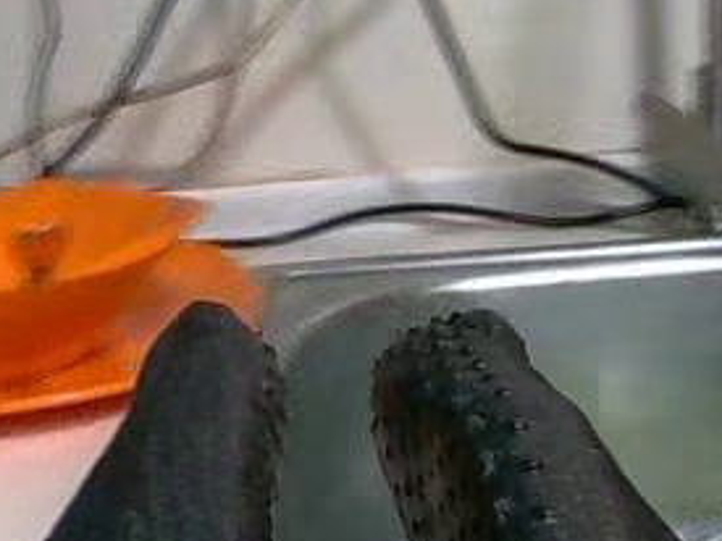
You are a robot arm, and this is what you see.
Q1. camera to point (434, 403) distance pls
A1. Roughly 8.7 cm.

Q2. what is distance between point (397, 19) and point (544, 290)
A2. Roughly 18.7 cm.

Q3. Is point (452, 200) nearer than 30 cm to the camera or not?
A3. No

